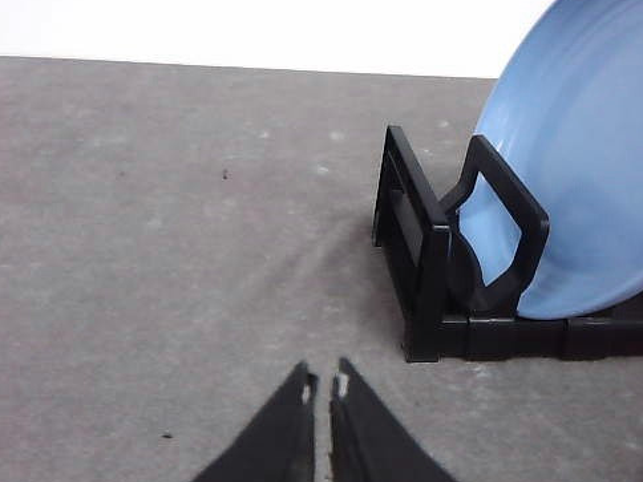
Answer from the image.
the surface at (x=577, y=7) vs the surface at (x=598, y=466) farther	The surface at (x=577, y=7)
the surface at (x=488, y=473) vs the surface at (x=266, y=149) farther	The surface at (x=266, y=149)
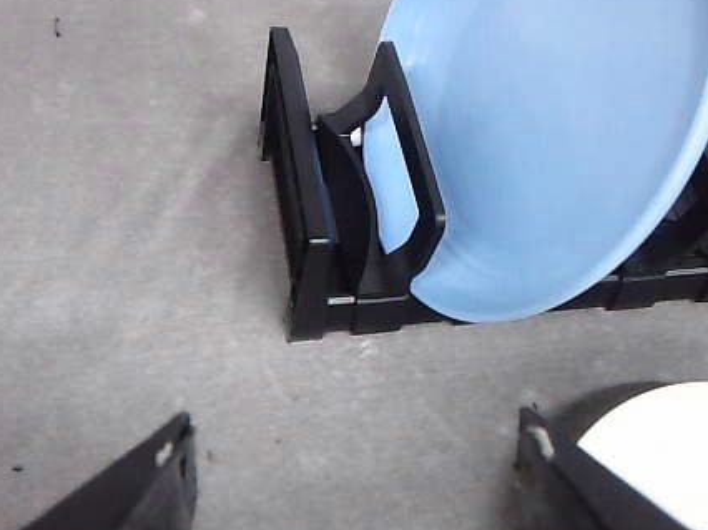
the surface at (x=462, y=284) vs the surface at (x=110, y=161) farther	The surface at (x=110, y=161)
